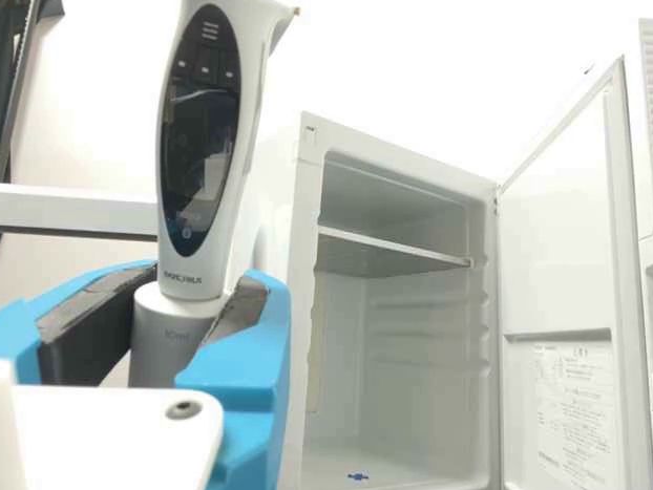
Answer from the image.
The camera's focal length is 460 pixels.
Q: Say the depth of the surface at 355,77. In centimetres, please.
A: 103.7
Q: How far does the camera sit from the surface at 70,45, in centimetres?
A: 139.4
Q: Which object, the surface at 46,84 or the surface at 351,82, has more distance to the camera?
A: surface at 46,84
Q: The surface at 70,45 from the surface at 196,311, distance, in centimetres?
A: 159.7
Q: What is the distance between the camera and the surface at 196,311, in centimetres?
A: 11.6
